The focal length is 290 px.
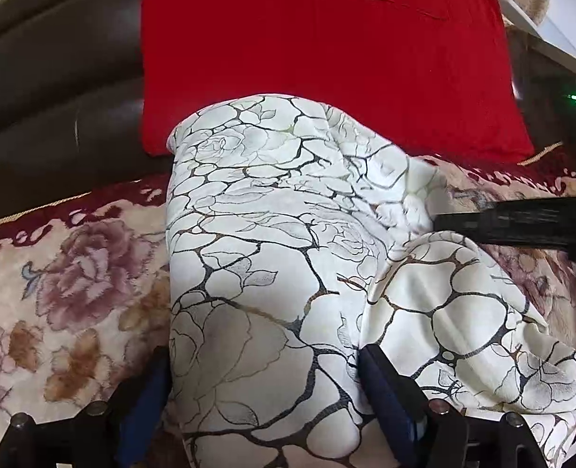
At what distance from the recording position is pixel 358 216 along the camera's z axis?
167 mm

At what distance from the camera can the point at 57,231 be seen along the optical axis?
0.276 meters

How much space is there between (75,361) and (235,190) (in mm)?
179

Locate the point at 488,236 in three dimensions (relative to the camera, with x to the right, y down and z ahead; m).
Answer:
(0.149, -0.003, 0.178)

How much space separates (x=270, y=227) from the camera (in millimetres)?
136

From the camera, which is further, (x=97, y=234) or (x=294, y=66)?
(x=294, y=66)

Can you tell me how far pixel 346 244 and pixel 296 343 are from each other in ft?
0.201

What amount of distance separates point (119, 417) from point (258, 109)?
0.693 ft

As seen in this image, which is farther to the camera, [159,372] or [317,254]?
[317,254]

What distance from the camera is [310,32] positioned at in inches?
16.19

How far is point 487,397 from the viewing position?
0.289 feet

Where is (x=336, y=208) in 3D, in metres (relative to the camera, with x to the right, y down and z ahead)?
(0.028, -0.015, 0.164)

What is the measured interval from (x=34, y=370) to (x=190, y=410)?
19.3 centimetres

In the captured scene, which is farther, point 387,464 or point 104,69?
point 104,69

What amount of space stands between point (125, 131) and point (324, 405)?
1.367ft

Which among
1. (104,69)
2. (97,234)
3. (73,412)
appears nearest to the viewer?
(73,412)

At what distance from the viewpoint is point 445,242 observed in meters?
0.146

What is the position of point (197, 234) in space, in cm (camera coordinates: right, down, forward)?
(-4.3, 0.0, 13.3)

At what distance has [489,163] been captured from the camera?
1.555 feet

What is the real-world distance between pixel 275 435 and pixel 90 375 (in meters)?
0.167

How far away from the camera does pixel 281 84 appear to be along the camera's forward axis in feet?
1.347

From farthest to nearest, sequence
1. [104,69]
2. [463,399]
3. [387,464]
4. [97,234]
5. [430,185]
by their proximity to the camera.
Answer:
[104,69], [97,234], [430,185], [463,399], [387,464]

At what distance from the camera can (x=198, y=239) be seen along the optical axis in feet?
0.428
